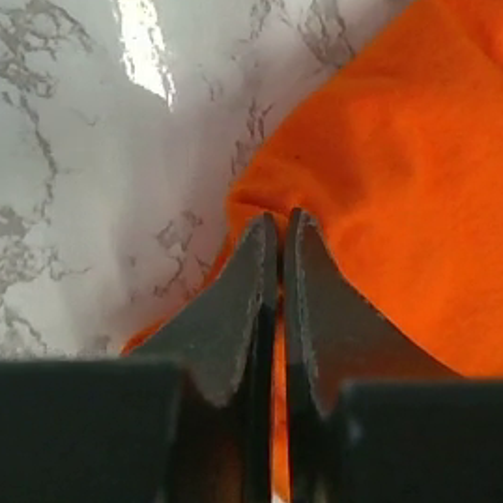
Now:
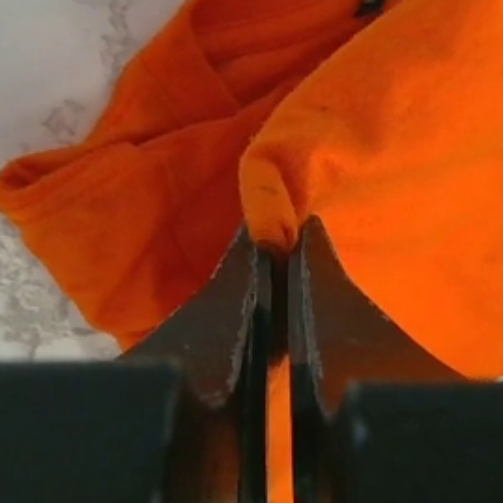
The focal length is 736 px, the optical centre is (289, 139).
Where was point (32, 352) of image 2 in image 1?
hidden
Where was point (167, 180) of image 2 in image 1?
hidden
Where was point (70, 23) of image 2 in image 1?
[203, 126]
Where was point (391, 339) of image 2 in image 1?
on the gripper
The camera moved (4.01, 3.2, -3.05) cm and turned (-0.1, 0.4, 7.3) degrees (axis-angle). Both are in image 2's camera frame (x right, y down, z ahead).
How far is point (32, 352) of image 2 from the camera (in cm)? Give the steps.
Same point in image 1: hidden, so can't triangulate
Estimated depth ≈ 22.6 cm
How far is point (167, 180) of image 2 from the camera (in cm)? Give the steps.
Same point in image 1: hidden, so can't triangulate
Estimated depth ≈ 21.6 cm
